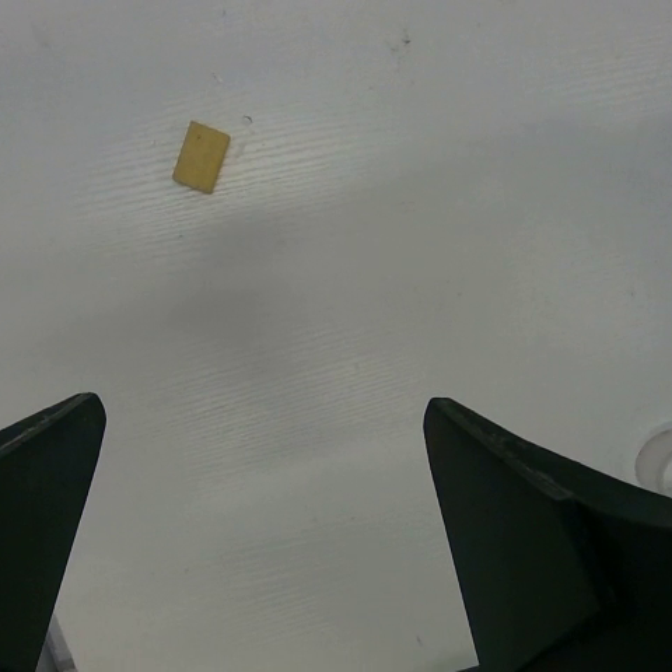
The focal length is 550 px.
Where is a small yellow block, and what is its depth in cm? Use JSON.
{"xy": [203, 150], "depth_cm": 28.8}
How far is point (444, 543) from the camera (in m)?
0.36
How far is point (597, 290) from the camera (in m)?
0.34
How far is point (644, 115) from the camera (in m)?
0.32
